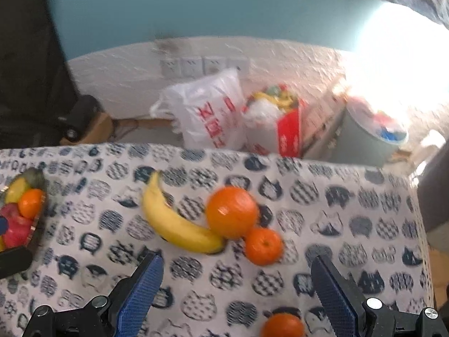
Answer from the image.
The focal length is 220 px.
The width across the large orange at (232, 212) works out to 63 millimeters.
From the large orange at (232, 212) to the yellow banana at (173, 227) it is 80 millimeters.
